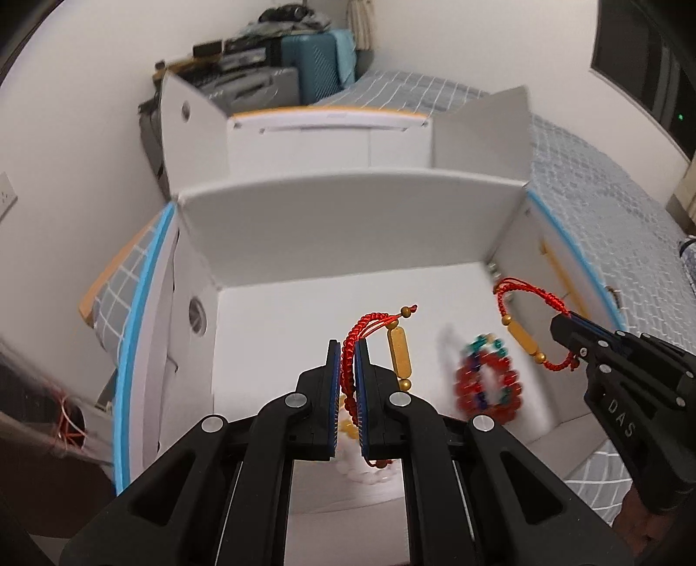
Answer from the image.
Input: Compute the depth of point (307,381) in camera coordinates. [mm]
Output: Approximately 86 millimeters.
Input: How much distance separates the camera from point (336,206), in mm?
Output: Approximately 211 millimeters.
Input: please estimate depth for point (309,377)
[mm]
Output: Approximately 88 millimeters.
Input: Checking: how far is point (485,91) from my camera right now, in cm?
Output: Approximately 79.6 centimeters.
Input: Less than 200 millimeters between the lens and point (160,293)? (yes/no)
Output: Yes.
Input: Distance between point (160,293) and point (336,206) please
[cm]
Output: Approximately 14.8 centimeters.
